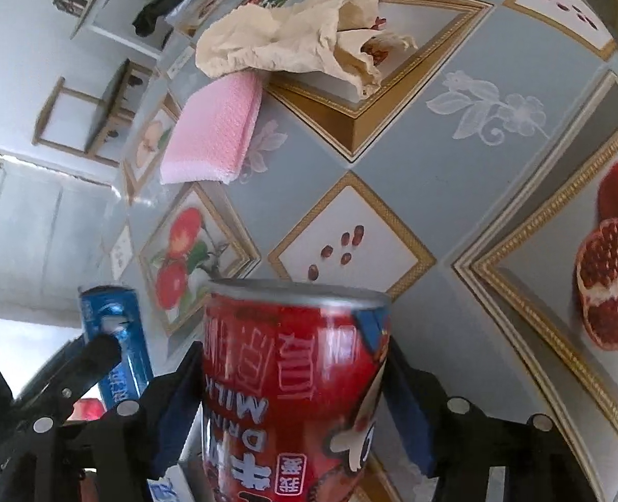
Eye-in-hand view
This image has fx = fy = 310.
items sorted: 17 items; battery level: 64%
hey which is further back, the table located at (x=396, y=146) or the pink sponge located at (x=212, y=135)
the pink sponge

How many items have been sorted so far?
17 items have been sorted so far.

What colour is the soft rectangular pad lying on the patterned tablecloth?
The pad is pink.

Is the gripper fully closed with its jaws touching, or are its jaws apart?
The gripper's jaws are apart, with a can between them.

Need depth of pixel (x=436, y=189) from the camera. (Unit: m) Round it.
0.13 metres

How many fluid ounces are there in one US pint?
There are 16 US fluid ounces in one US pint.

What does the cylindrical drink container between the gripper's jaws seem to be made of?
It seems to be made of metal.

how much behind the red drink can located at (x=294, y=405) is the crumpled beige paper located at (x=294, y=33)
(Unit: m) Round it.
0.07 metres

